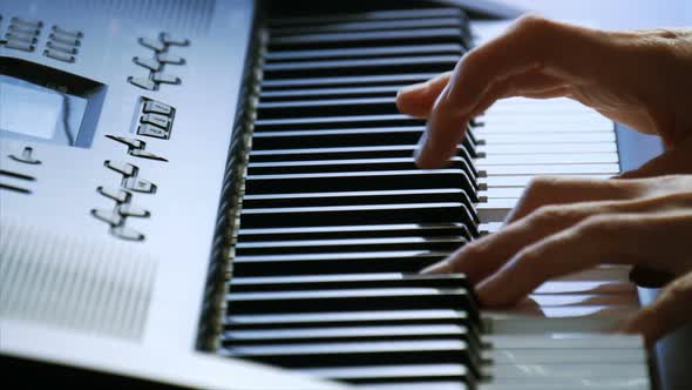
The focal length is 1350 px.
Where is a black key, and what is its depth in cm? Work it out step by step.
Pixel: (358, 352)
Opposite edges: (222, 352), (470, 352)
Apparent span = 470 - 222 = 248 px
Actual span ~ 9.0 cm
Distance from the camera = focal length * actual span / apparent span = 1350 * 9.0 / 248 = 49.0 cm
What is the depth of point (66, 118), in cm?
56.7
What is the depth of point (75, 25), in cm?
61.7
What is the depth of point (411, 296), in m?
0.510
